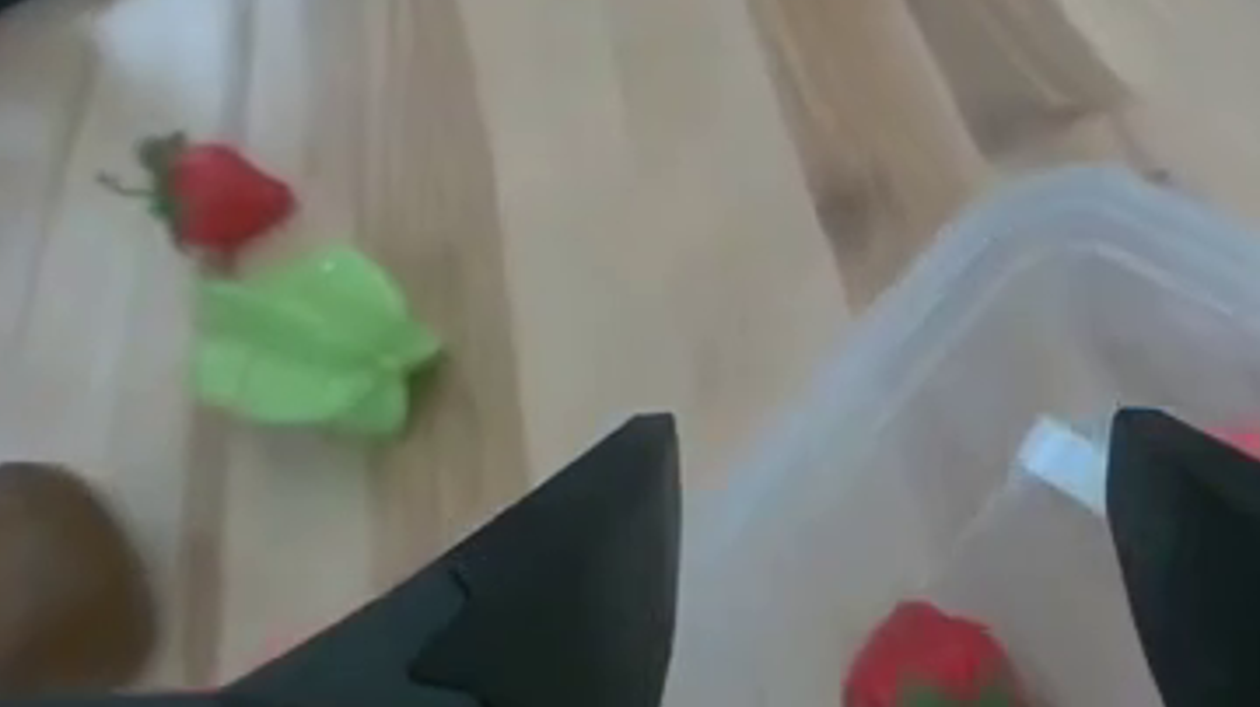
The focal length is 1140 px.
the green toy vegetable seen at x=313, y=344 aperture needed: 60 millimetres.
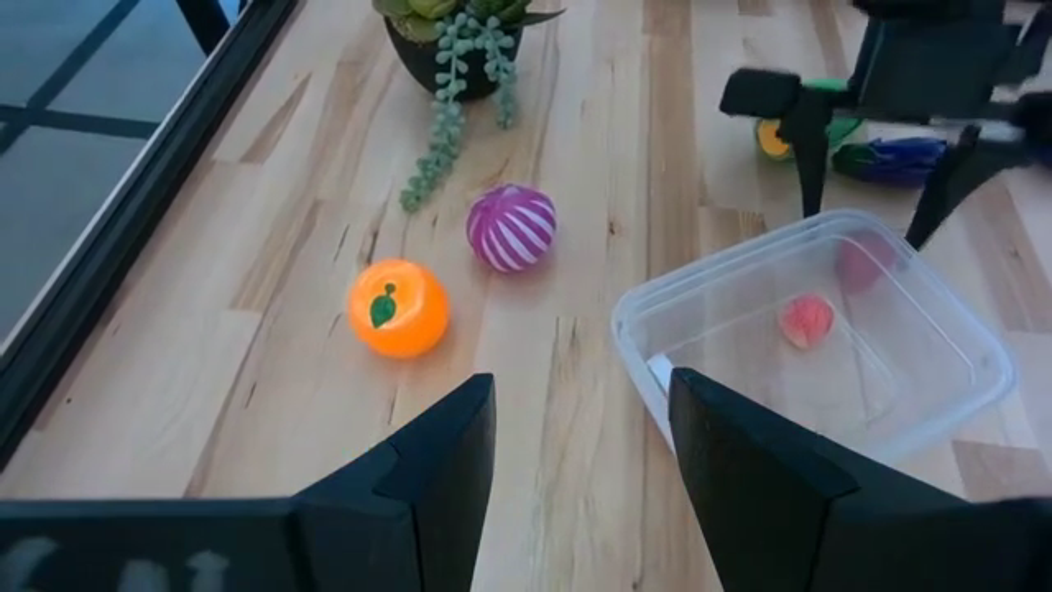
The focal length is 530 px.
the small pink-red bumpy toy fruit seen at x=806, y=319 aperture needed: 26 millimetres.
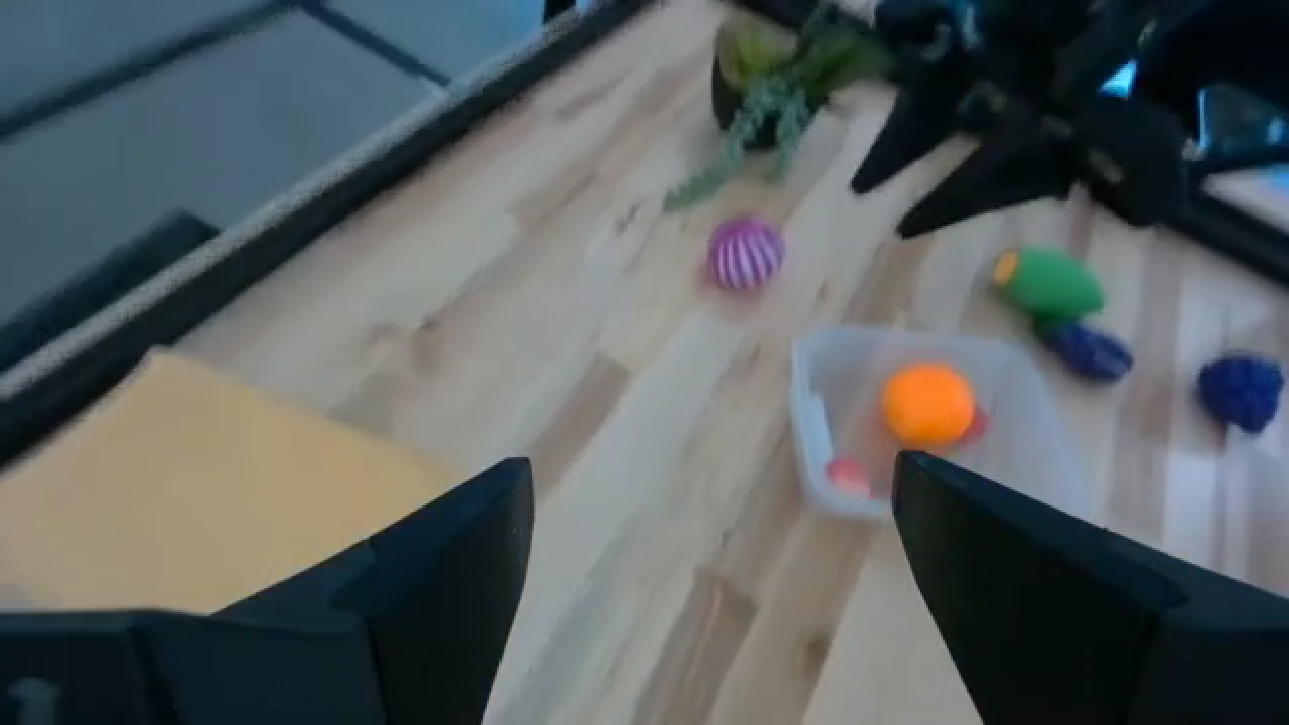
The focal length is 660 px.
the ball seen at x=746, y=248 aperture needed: 53 millimetres.
